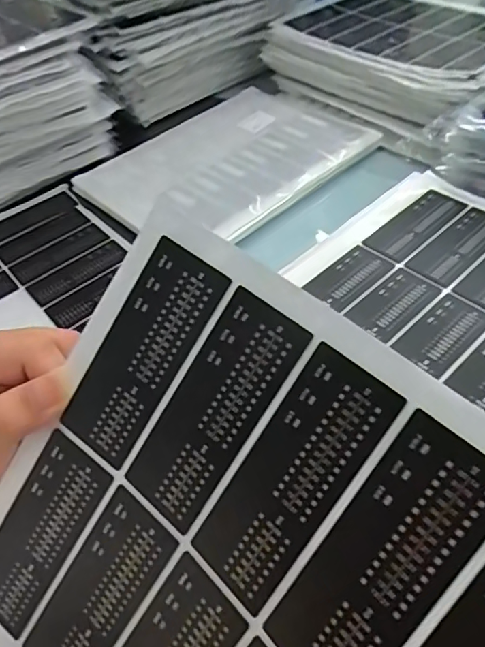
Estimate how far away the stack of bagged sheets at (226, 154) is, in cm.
53.1
